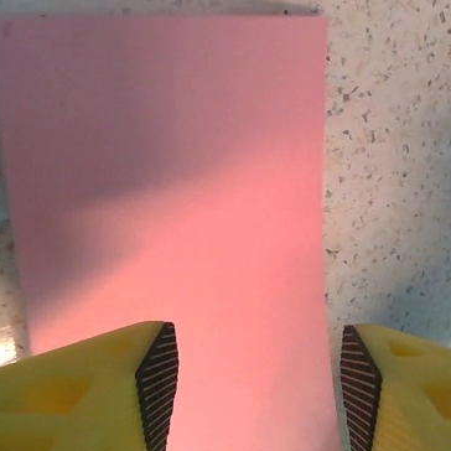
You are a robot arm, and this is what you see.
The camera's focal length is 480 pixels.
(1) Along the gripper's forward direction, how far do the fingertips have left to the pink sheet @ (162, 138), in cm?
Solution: ~4 cm.
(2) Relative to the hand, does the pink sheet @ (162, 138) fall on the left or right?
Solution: Left.
